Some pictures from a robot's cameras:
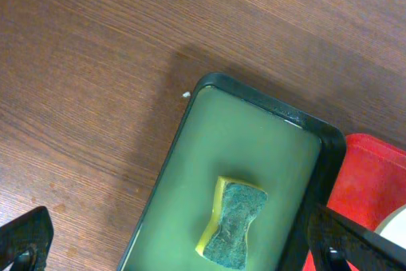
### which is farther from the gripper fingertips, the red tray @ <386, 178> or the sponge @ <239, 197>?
red tray

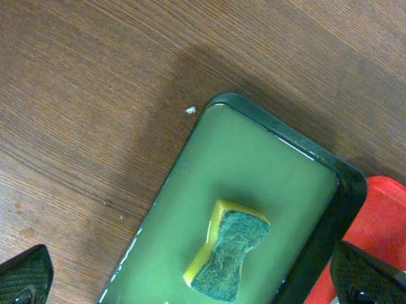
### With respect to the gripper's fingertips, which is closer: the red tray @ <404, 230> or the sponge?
sponge

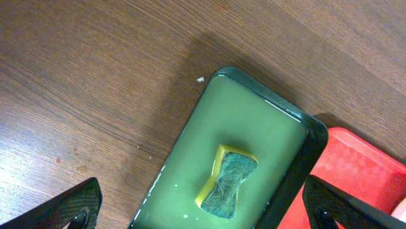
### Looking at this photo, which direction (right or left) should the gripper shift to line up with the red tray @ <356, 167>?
right

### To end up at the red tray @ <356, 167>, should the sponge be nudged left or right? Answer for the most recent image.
right

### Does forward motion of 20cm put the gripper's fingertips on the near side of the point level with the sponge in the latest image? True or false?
false

